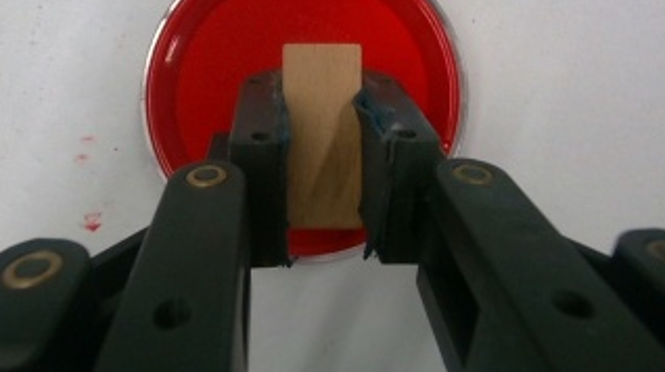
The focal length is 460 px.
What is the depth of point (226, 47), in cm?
11.3
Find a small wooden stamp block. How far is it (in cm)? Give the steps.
Pixel: (323, 132)
Edges: (322, 44), (322, 226)
Size in pixels = 226 − 44 = 182 px
Real size ≈ 3.9 cm
Depth = focal length × real size / size in pixels = 460 × 3.9 / 182 = 9.9 cm
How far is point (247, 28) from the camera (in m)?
0.112
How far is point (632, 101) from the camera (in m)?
0.116
